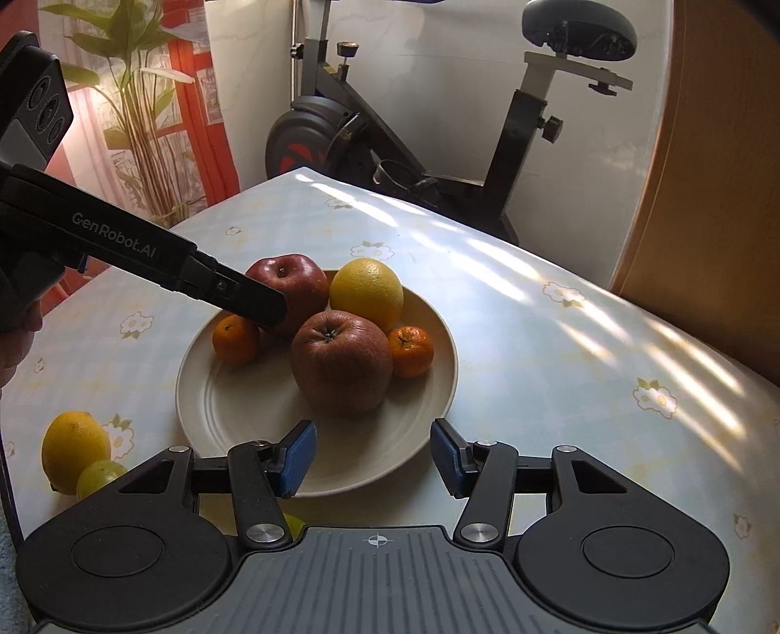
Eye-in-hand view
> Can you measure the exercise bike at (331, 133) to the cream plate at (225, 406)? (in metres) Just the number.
0.852
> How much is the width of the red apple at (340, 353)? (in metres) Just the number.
0.062
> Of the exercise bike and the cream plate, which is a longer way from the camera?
exercise bike
